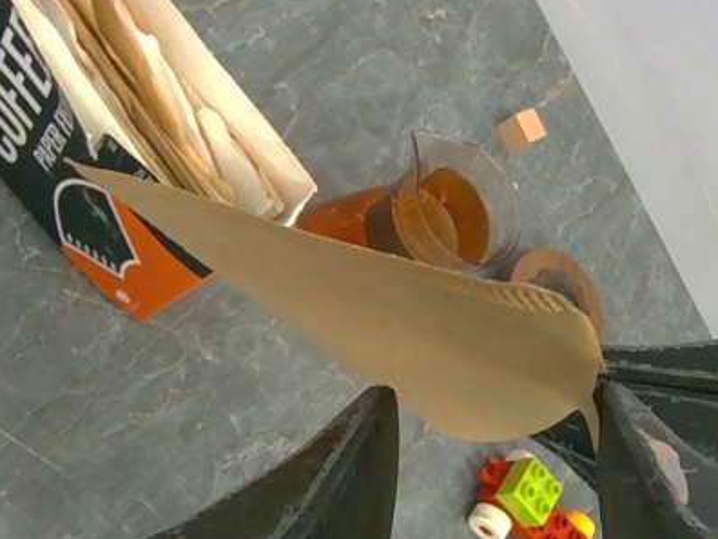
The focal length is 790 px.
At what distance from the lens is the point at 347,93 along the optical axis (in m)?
0.565

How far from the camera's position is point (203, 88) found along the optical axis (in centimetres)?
36.3

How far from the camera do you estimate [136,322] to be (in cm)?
44.6

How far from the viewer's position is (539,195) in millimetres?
641

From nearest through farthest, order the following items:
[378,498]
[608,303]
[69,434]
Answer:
[378,498] < [69,434] < [608,303]

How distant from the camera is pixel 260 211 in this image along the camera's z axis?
14.46 inches

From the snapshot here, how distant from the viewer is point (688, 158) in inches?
27.67

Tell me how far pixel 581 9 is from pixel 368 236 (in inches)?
16.14

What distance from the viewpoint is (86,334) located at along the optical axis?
43.1cm

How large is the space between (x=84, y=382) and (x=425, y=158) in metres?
0.211

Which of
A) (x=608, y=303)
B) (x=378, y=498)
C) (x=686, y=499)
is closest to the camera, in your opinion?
(x=686, y=499)

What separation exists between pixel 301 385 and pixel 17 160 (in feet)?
0.624

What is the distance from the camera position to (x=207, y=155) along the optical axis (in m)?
0.365

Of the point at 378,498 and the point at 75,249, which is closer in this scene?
the point at 378,498

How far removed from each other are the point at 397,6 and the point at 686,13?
254 millimetres

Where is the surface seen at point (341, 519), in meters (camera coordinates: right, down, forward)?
(-0.002, 0.031, 0.097)

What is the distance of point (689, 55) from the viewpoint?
26.09 inches

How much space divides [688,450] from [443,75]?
551 mm

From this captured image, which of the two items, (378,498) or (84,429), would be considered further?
(84,429)

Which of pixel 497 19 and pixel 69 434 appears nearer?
pixel 69 434

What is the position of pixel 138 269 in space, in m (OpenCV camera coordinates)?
(-0.102, 0.001, 0.398)

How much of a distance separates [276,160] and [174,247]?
2.30 inches

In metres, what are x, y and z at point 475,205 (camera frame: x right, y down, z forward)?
(0.069, -0.037, 0.453)
